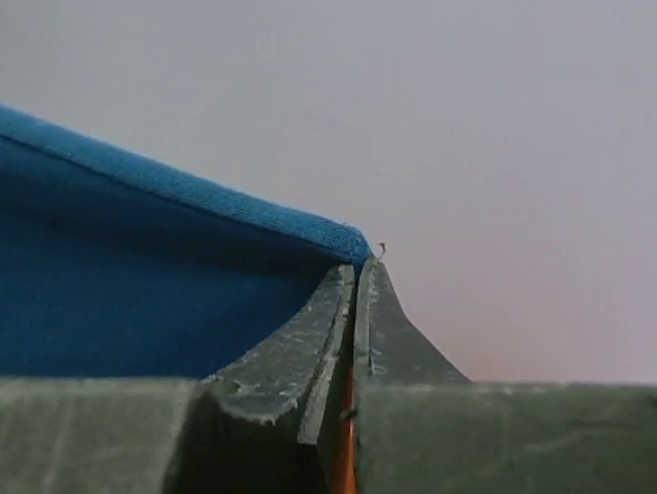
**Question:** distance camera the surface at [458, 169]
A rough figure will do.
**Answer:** 67 centimetres

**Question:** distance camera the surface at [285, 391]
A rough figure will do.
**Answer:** 8 centimetres

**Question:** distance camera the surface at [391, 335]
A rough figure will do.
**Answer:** 10 centimetres

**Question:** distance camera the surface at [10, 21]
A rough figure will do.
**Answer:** 86 centimetres

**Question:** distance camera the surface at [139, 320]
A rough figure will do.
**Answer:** 15 centimetres

